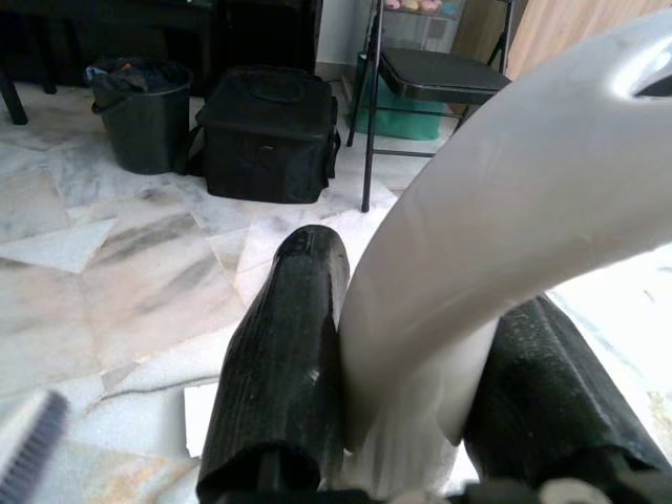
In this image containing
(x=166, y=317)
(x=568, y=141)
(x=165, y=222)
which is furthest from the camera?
(x=165, y=222)

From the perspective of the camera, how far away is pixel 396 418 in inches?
2.52

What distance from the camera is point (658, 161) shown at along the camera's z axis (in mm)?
58

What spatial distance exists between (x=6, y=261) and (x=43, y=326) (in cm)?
22.8

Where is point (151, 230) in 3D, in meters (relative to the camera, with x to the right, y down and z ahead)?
(-0.490, -0.038, 1.118)

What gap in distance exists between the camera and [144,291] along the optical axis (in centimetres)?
96.5

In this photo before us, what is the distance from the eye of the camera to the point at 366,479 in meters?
0.073

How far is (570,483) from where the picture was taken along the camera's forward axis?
73 millimetres

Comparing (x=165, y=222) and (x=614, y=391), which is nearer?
(x=614, y=391)

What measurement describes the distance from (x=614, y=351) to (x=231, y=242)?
1018mm

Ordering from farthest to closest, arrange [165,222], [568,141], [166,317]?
[165,222], [166,317], [568,141]

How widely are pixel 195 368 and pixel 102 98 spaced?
2.634ft

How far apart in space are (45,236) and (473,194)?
4.013ft

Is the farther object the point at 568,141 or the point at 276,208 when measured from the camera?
the point at 276,208

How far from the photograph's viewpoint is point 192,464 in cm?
71.3

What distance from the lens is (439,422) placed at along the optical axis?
64 mm

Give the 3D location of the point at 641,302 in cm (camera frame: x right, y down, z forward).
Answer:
(87.2, 16.6, 118.3)

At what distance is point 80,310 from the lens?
90.4 centimetres

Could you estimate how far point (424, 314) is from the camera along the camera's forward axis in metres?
0.072

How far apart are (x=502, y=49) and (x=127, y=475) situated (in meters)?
1.455

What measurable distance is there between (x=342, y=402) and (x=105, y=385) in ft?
2.910

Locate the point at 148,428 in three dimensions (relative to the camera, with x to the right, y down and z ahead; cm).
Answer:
(-33.6, 33.2, 75.0)

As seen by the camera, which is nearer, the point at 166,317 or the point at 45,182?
the point at 166,317
